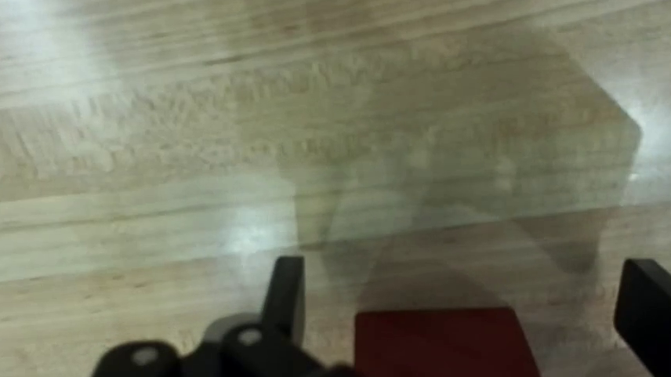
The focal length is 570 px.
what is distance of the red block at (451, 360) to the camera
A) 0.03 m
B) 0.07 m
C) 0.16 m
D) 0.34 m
C
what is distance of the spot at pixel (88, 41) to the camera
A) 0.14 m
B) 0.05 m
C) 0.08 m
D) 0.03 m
A
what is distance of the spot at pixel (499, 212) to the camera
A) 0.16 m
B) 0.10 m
A
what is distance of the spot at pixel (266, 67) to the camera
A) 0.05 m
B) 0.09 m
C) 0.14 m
C
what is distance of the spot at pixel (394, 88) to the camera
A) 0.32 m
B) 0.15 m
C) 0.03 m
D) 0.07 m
B
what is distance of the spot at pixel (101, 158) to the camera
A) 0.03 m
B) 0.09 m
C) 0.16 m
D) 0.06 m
C
